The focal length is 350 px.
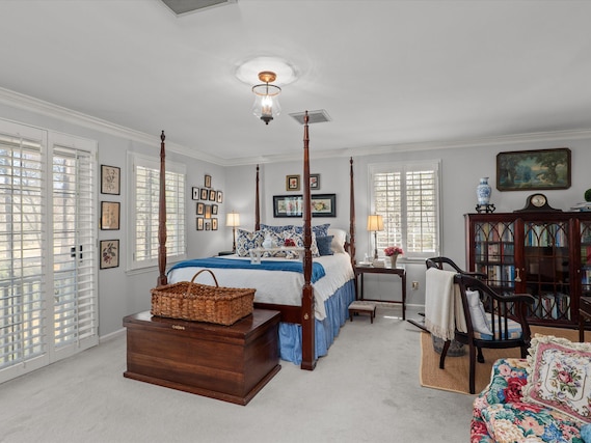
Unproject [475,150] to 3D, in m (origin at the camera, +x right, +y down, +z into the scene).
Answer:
(2.47, -0.97, 4.81)

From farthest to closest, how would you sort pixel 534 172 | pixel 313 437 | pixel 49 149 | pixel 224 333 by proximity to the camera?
pixel 534 172
pixel 49 149
pixel 224 333
pixel 313 437

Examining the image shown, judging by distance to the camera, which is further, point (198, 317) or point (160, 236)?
point (160, 236)

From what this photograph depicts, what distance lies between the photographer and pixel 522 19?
1.93m

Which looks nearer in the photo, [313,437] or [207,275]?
[313,437]

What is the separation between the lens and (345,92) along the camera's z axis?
3060 millimetres

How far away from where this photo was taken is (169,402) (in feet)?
8.54

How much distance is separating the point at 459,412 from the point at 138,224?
387 cm

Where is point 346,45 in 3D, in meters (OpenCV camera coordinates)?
(0.32, -1.12, 2.21)

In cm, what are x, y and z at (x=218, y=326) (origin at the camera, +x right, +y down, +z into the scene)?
(-60, 82, 273)

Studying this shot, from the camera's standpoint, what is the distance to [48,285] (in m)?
3.29

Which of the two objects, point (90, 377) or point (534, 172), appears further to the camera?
point (534, 172)

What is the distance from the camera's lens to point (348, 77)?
2.72 metres

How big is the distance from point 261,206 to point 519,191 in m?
3.84

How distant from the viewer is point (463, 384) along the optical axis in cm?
283

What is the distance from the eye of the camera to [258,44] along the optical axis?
2.20 metres

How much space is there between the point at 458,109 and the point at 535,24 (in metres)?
1.56

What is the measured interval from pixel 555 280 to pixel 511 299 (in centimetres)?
221

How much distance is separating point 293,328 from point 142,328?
4.26ft

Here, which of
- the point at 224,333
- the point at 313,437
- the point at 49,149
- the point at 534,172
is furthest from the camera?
the point at 534,172

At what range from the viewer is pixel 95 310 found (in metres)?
3.79

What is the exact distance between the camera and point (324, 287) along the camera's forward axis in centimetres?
358

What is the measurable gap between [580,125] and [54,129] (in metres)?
5.72
